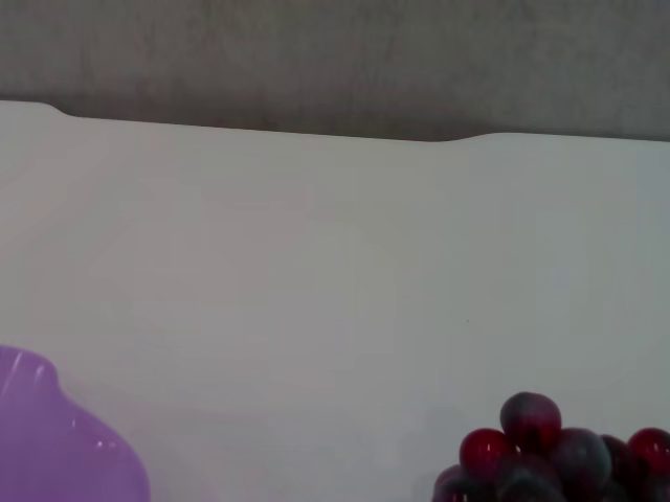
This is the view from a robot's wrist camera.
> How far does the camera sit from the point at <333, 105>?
Maybe 504 millimeters.
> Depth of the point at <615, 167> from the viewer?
About 445 millimeters from the camera.
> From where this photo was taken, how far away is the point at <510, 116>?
Roughly 483 millimeters from the viewpoint.
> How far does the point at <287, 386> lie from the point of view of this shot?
Roughly 284 millimeters.
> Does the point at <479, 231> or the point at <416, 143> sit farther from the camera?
My answer is the point at <416, 143>.
